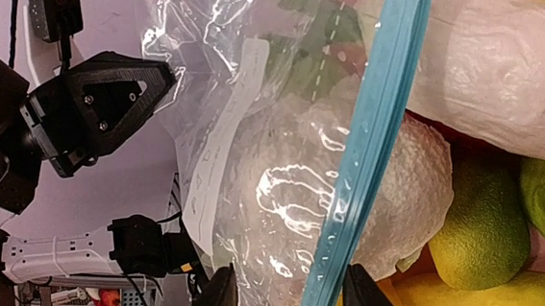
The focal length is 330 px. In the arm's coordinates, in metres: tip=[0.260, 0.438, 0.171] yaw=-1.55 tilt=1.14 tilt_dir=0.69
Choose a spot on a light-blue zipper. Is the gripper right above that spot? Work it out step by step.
Light-blue zipper: at (397, 43)
Spot straight below the gripper: (402, 257)
Gap right in the image ≈ 0.047 m
Gap up in the image ≈ 0.058 m
Image right, in the arm's axes = (cos(yaw), sin(yaw)) = (cos(-1.55), sin(-1.55)) = (0.021, -1.000)
Image up, in the arm's axes = (-sin(yaw), cos(yaw)) = (1.000, 0.021)
Move = gap right × image right + gap up × image up = 0.047 × (0.021, -1.000) + 0.058 × (1.000, 0.021) = (0.059, -0.046) m
New position = tip + move = (0.260, 0.438) + (0.059, -0.046) = (0.319, 0.392) m
Distance to move = √(0.059² + (-0.046)²) = 0.075 m
Lined up (within 0.02 m)? 0.075 ≥ 0.02, so no
